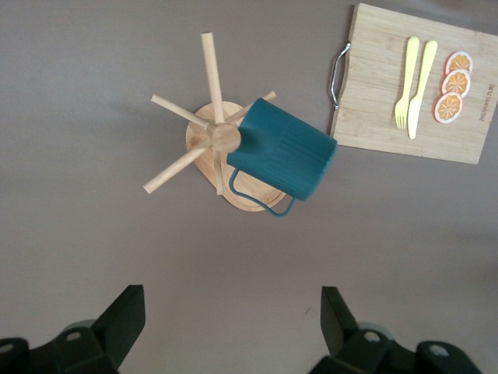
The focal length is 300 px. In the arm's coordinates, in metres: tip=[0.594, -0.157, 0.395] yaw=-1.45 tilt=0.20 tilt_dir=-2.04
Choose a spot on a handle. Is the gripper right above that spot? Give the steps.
Handle: pixel (261, 204)
Going straight down, the gripper lands at: (210, 182)
Offset right in the image ≈ 0.086 m
Offset up in the image ≈ -0.035 m
Image right, in the arm's axes = (cos(yaw), sin(yaw)) = (cos(-1.45), sin(-1.45)) = (0.121, -0.993)
Image up, in the arm's axes = (-sin(yaw), cos(yaw)) = (0.993, 0.121)
Move = offset right * image right + offset up * image up = 0.086 * (0.121, -0.993) + (-0.035) * (0.993, 0.121) = (-0.024, -0.090) m
New position = tip + move = (0.594, -0.157) + (-0.024, -0.090) = (0.570, -0.247) m
Length of the move = sqrt((-0.024)^2 + (-0.090)^2) = 0.093 m
Lined up (within 0.02 m)? 0.093 >= 0.02, so no
